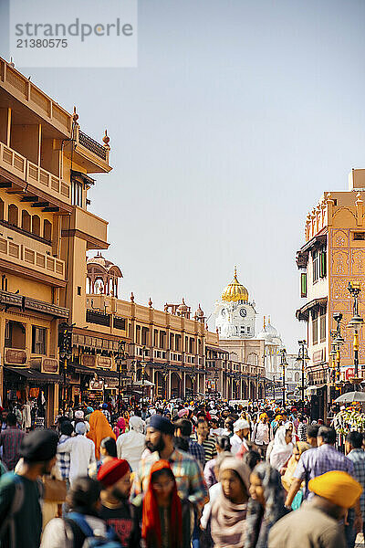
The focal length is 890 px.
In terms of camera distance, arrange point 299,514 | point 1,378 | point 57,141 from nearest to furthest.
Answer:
point 299,514, point 1,378, point 57,141

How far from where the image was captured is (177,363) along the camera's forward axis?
77750 millimetres

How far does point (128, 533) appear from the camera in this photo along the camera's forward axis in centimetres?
643

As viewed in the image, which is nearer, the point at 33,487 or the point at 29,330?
the point at 33,487

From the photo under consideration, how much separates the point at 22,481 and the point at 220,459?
3365 mm

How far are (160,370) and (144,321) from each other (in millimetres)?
5730

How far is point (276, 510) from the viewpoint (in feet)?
23.9

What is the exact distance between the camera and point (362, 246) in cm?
4809

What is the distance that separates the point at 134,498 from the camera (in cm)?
777

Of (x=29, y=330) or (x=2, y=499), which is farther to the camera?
(x=29, y=330)

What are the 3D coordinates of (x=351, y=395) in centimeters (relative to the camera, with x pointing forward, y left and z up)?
(2741, -520, -374)

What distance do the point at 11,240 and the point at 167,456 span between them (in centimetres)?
2342

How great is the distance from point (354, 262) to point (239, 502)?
4182 centimetres

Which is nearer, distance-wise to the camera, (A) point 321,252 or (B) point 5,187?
(B) point 5,187

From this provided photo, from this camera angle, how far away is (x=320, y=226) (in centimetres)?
5103

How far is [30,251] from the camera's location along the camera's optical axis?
108 feet

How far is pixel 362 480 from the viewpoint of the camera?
10055 mm

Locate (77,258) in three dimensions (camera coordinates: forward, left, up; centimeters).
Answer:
(3847, 455, 69)

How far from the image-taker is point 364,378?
38.5 meters

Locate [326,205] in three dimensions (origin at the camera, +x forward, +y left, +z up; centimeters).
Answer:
(4922, -793, 380)

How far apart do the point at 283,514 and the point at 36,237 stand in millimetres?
29100

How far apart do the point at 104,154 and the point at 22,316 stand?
10938 millimetres

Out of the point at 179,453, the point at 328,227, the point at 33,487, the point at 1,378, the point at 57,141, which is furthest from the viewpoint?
the point at 328,227
